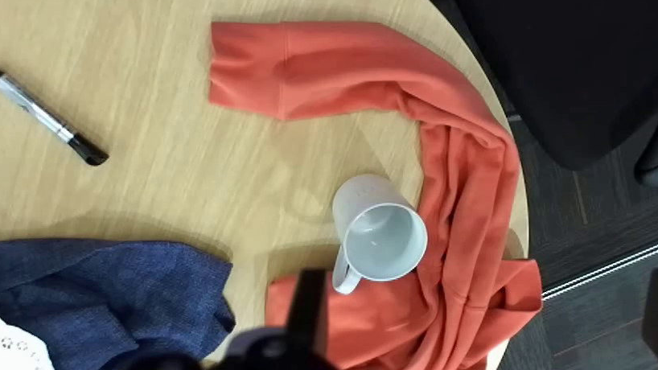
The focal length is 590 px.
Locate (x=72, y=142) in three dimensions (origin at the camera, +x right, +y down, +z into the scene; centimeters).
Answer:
(-27.2, -4.4, 65.9)

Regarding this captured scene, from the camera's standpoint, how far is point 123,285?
73.0 cm

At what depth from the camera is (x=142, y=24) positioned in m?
0.65

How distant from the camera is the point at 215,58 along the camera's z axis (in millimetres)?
650

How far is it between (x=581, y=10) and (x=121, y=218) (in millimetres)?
807

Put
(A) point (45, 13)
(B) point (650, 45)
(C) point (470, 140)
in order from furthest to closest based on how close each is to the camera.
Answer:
(B) point (650, 45) → (C) point (470, 140) → (A) point (45, 13)

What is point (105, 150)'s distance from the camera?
2.254ft

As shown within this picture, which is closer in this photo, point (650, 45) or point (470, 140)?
point (470, 140)

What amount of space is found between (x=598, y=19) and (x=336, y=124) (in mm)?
584

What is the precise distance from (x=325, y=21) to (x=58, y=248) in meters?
0.40

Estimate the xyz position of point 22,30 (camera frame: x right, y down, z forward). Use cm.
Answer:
(-31.1, -15.6, 64.0)

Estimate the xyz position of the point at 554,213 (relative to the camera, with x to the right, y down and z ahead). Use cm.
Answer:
(65.7, 8.3, 167.3)

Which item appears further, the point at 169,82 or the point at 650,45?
the point at 650,45

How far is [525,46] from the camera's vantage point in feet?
3.30

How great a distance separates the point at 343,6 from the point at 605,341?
161.2 cm

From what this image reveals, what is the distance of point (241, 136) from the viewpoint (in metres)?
0.70

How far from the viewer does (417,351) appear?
2.404 ft

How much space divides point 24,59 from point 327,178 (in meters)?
0.35

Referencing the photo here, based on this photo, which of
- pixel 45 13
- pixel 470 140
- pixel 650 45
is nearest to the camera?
pixel 45 13

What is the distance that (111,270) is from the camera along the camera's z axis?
722mm

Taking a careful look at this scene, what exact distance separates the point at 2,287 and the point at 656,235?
1734mm

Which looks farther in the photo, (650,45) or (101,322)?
(650,45)

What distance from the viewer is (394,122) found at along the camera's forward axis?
719 millimetres
